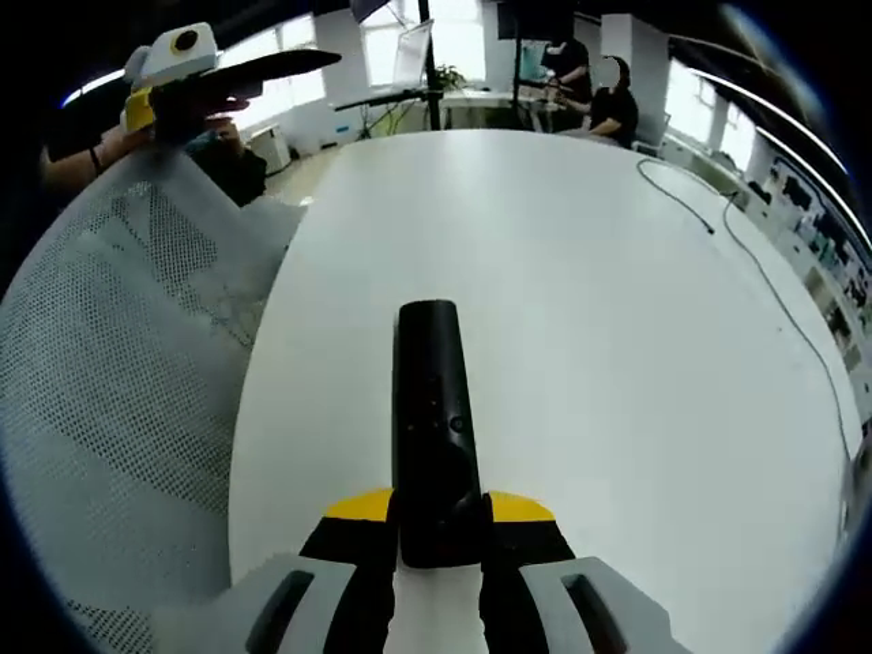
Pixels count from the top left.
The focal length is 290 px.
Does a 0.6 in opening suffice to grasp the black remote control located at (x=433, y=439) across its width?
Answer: no
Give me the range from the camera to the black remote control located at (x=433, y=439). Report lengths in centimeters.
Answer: 12.5 cm
